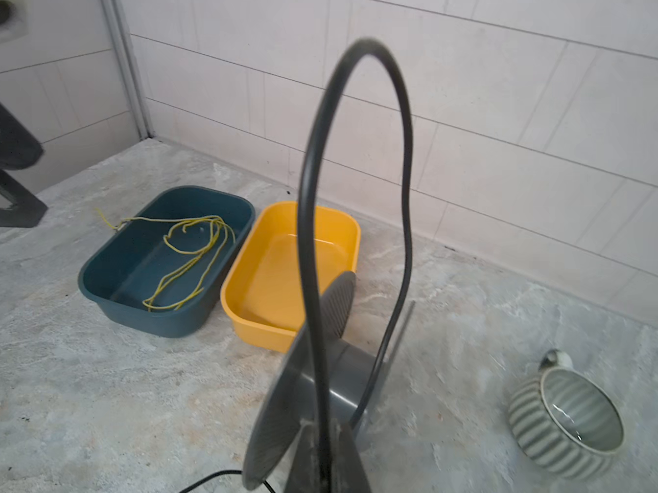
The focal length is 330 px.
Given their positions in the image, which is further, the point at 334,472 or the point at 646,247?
the point at 646,247

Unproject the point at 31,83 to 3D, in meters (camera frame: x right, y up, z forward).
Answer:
(-0.545, 0.281, 0.610)

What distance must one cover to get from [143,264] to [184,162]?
1.003 feet

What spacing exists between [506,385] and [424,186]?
33.4 cm

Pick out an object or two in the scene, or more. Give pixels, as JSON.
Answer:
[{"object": "thin yellow-green cord", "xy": [201, 256]}]

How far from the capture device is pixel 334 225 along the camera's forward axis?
57.7 cm

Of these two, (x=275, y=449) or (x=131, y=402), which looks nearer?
(x=275, y=449)

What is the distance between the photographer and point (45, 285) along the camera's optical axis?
471 millimetres

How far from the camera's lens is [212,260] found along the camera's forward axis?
52.9 centimetres

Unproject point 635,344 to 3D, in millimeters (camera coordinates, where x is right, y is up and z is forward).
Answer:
(476, -142, 511)

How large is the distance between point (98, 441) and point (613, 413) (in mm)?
547

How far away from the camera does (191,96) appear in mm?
731

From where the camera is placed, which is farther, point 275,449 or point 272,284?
point 272,284

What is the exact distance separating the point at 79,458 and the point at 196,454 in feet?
0.379

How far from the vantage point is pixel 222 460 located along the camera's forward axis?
0.342m

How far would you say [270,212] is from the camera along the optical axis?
554mm

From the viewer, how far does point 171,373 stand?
1.313 feet

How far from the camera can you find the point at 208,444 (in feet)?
1.151
